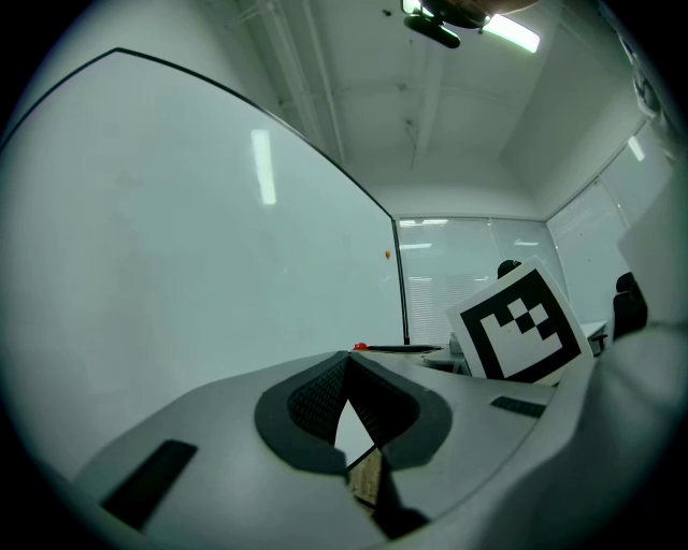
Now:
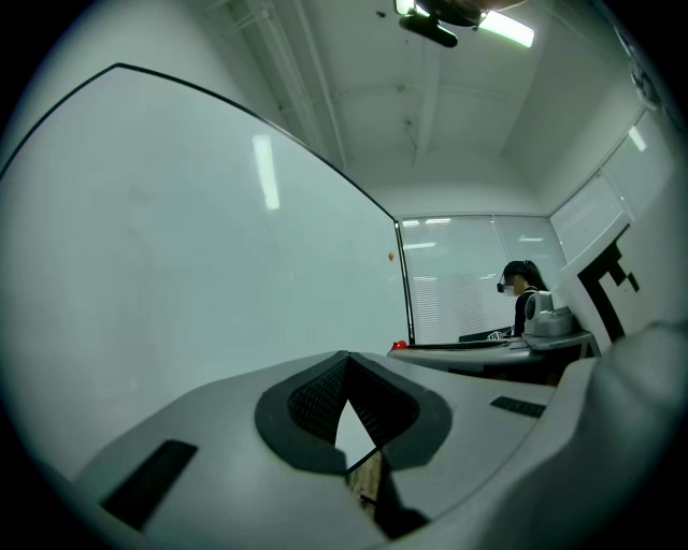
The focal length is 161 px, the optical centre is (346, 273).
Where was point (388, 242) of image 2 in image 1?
[385, 240]
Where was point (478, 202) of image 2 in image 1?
[476, 204]
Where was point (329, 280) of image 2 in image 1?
[325, 278]
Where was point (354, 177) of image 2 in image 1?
[352, 175]
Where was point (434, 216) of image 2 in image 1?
[431, 217]
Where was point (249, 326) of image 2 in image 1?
[242, 323]
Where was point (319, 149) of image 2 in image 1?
[318, 146]
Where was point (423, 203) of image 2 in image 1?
[420, 203]
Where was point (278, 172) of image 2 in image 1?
[276, 165]
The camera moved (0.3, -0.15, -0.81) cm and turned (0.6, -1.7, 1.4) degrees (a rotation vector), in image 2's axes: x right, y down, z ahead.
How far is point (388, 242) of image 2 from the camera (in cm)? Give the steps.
In image 1: (385, 240)
Lens distortion: small
With the camera's turn undone = (385, 240) rotated by (-0.6, 1.7, -1.4) degrees = (389, 241)
Parallax in x = 389 - 388 = 1 px, too small to triangulate
Estimated depth ≈ 66.9 cm
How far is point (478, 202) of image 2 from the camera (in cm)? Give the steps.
In image 1: (476, 204)
Lens distortion: too large to triangulate
Estimated depth ≈ 171.7 cm
